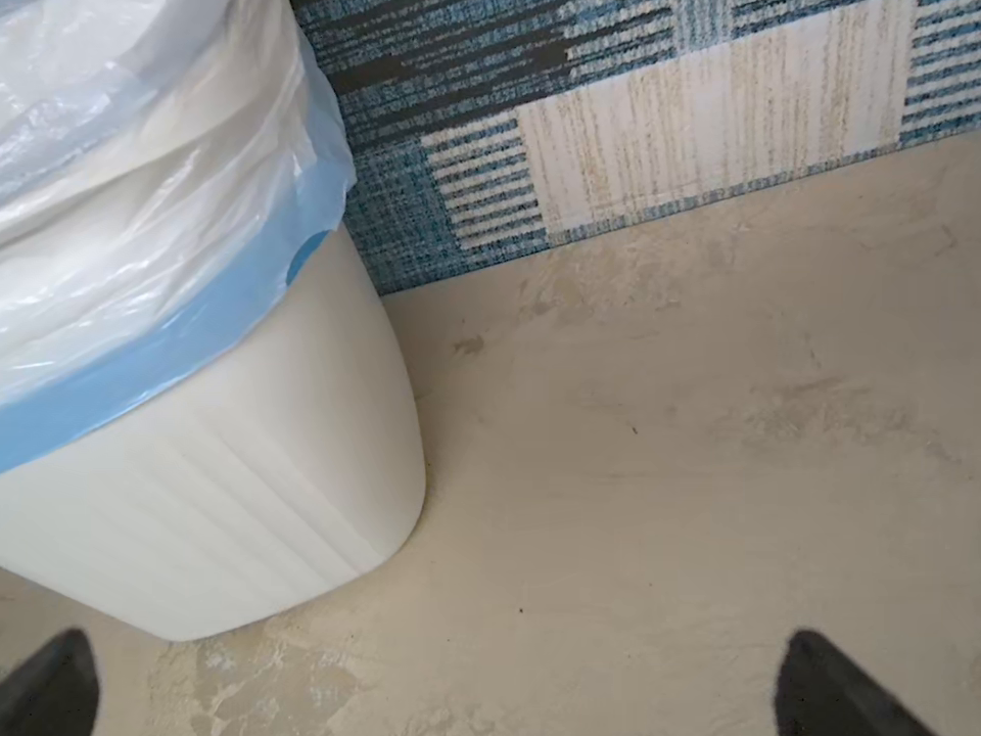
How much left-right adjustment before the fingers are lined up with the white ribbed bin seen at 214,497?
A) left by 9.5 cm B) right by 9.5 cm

A

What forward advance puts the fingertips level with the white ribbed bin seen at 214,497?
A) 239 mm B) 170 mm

B

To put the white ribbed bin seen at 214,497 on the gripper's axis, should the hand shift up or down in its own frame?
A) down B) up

A

